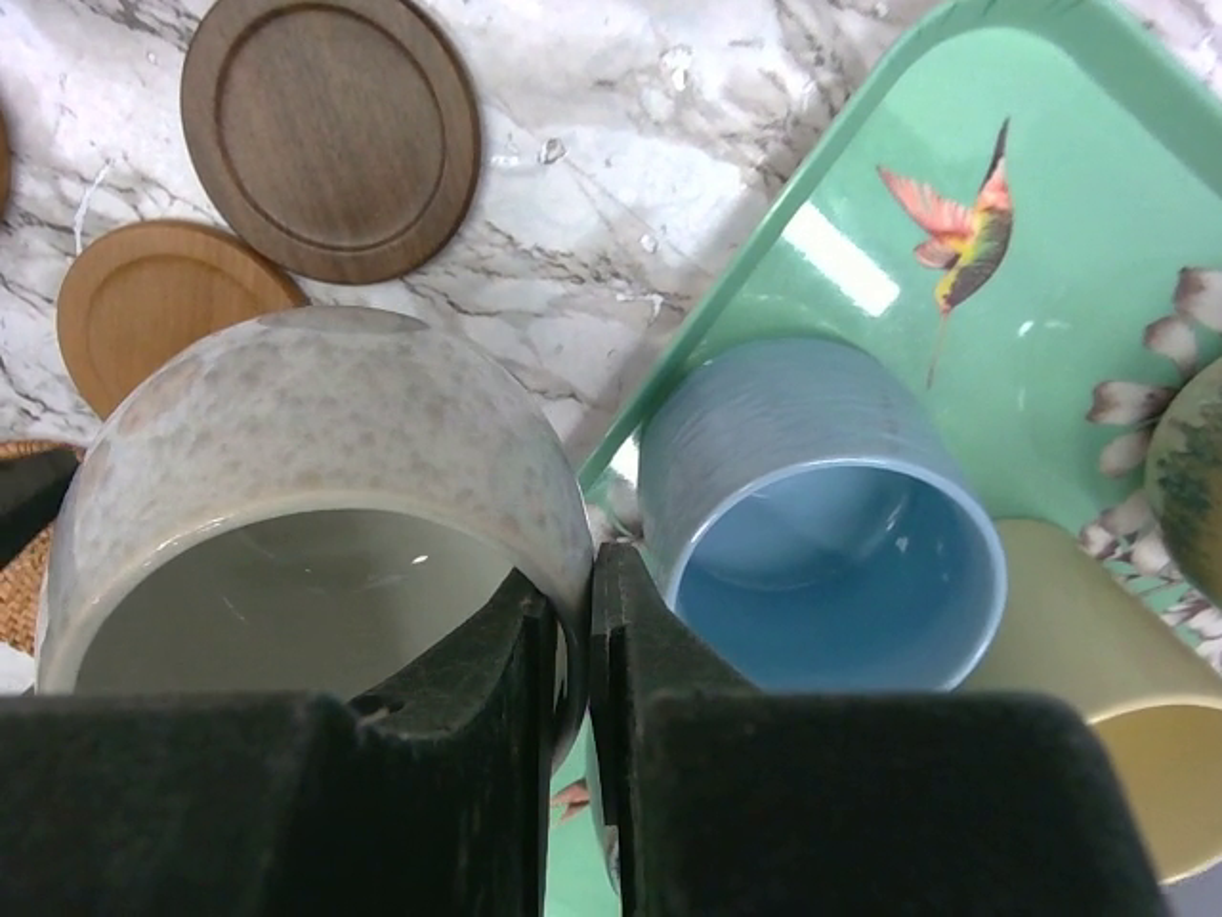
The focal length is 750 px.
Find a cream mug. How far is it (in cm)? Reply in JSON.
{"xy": [319, 488], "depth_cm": 9.7}
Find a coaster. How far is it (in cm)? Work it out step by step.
Position in the image: (333, 115)
Edge pixels: (188, 142), (478, 142)
Size in the image = 478 - 188 = 290 px
Actual size ~ 8.9 cm
Distance = focal length * actual size / size in the image = 750 * 8.9 / 290 = 23.0 cm
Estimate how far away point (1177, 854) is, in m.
0.231
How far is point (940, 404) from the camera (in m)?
0.264
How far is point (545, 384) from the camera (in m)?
0.267
